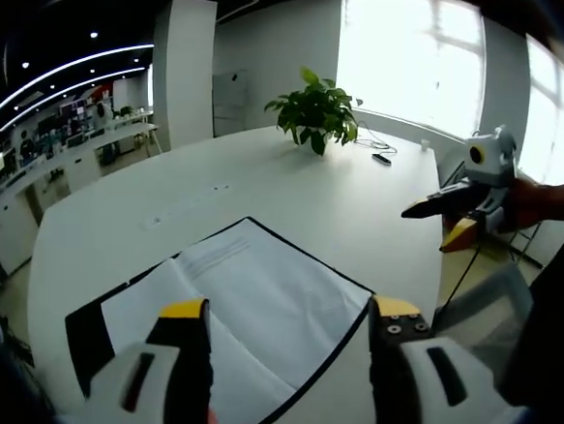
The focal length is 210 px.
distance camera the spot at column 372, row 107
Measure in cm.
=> 198.4cm.
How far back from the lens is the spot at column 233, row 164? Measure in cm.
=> It's roughly 75.5cm from the lens.
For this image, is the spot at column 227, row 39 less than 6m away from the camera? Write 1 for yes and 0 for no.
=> 1
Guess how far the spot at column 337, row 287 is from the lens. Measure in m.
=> The depth is 0.297m.
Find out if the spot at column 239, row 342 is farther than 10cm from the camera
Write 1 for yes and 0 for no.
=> 1
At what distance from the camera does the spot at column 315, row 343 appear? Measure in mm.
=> Approximately 224mm.
